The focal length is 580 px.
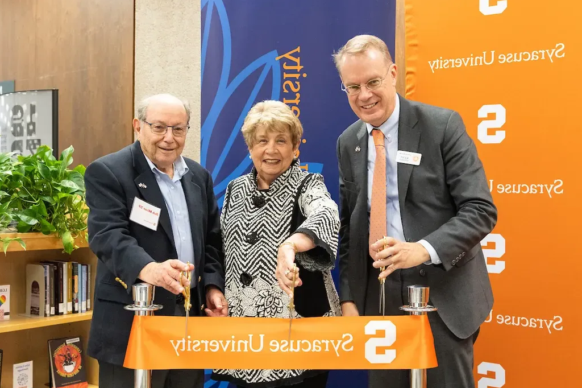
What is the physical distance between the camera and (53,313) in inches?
131

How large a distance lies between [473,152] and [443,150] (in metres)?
0.11

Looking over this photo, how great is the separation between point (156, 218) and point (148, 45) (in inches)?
96.3

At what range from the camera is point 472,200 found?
198 cm

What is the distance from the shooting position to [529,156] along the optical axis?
9.79 ft

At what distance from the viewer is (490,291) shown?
84.4 inches

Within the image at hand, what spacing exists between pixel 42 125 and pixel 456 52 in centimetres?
331

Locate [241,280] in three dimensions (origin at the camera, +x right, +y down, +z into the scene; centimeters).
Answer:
(-18, 32, 217)

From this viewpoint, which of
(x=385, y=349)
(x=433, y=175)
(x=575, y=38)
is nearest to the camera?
(x=385, y=349)

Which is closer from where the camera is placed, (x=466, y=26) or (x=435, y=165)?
(x=435, y=165)

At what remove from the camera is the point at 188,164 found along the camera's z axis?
2.43 metres

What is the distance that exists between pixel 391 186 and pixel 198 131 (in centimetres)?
211

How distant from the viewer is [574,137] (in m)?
2.87

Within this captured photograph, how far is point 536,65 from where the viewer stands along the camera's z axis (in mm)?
2963

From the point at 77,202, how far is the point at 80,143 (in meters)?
2.15

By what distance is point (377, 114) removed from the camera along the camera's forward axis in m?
2.11

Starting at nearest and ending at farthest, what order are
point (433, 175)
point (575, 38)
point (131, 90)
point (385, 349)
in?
point (385, 349) → point (433, 175) → point (575, 38) → point (131, 90)

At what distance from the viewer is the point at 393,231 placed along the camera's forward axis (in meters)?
2.10

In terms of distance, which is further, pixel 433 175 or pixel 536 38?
pixel 536 38

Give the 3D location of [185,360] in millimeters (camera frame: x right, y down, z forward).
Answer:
(-305, 481, 1687)

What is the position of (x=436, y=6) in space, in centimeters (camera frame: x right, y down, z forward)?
(79, -102, 320)

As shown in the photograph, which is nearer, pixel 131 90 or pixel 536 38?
pixel 536 38

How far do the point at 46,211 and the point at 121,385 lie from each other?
56.6 inches
